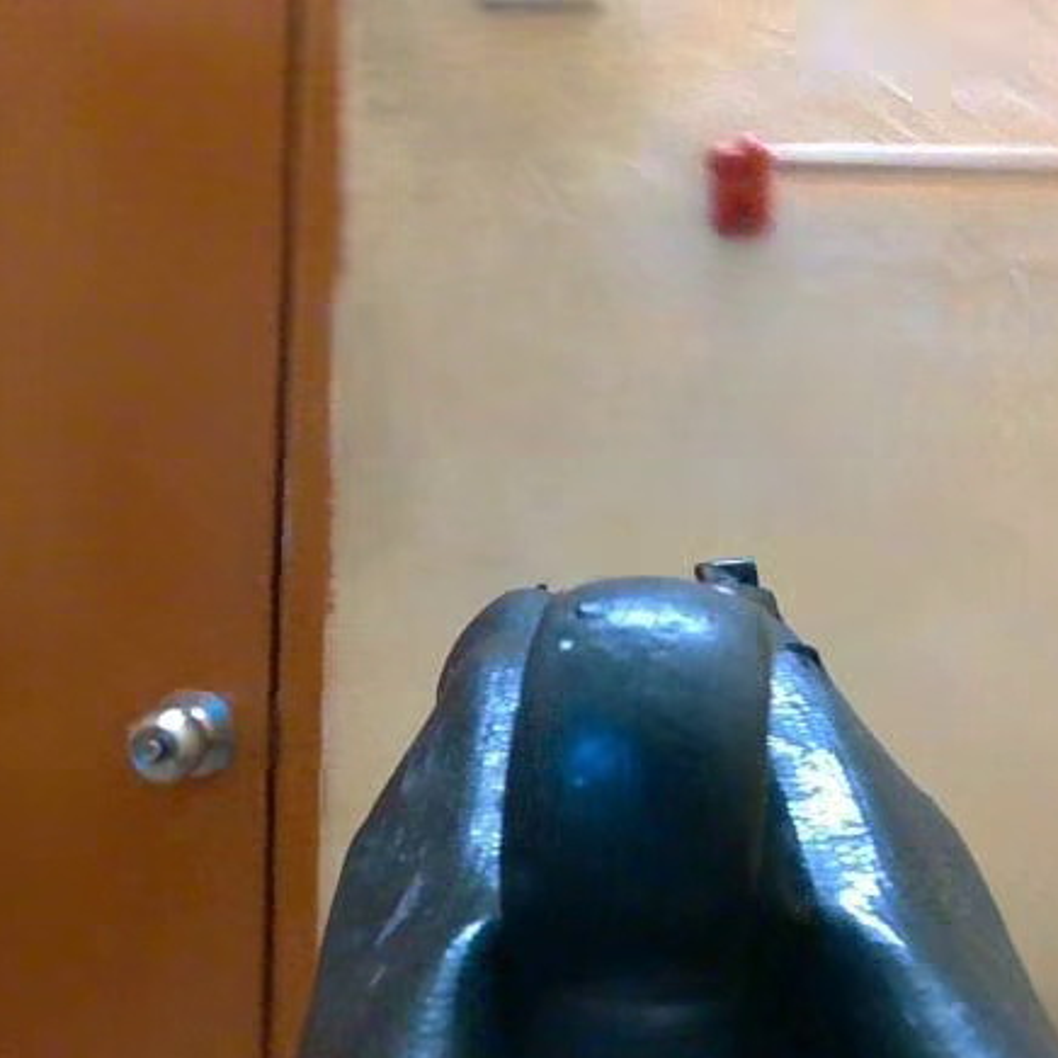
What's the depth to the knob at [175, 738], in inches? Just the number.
24.3
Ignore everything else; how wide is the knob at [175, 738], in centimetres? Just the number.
6.6
